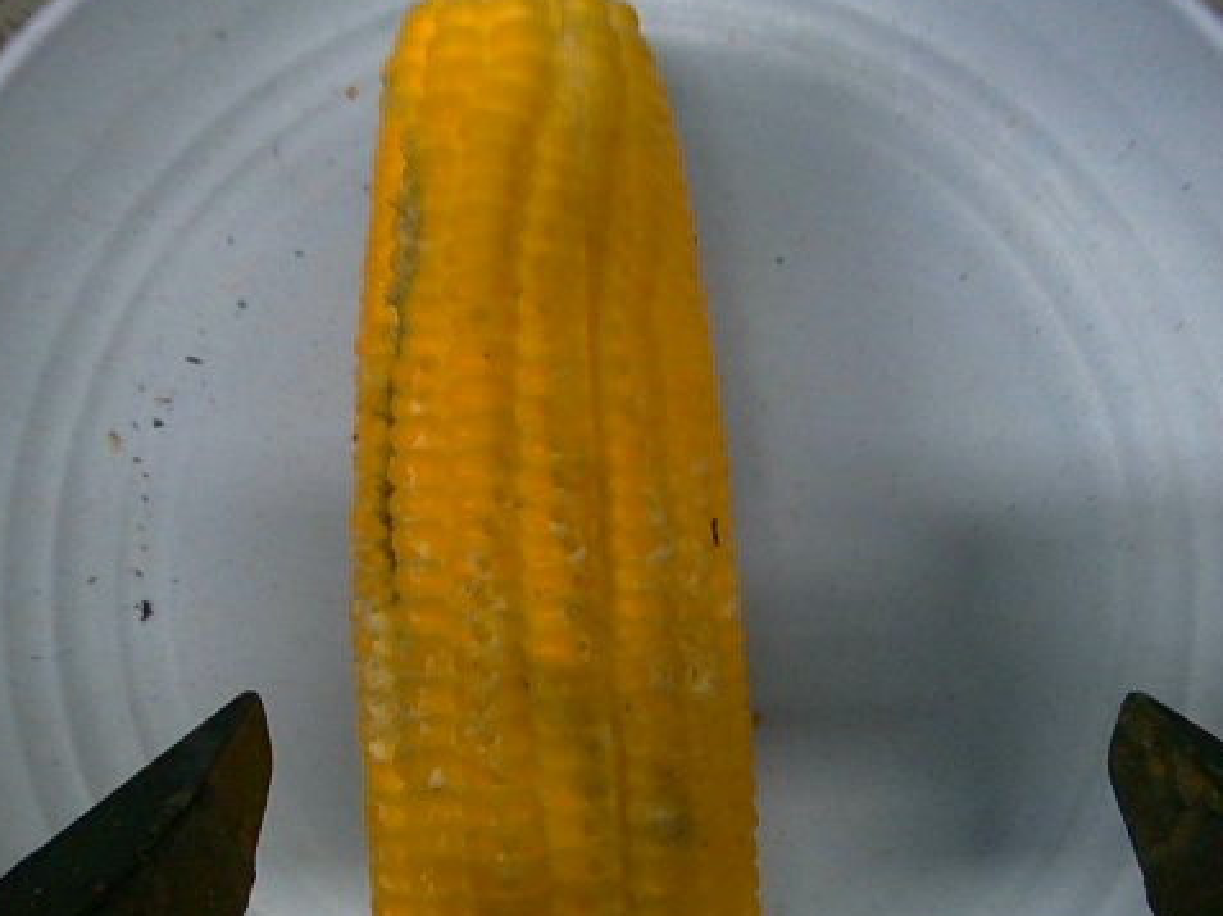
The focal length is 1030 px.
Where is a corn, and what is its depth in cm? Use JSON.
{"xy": [547, 632], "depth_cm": 11.0}
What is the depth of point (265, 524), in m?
0.157
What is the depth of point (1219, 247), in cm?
14.8
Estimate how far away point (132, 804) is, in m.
0.083
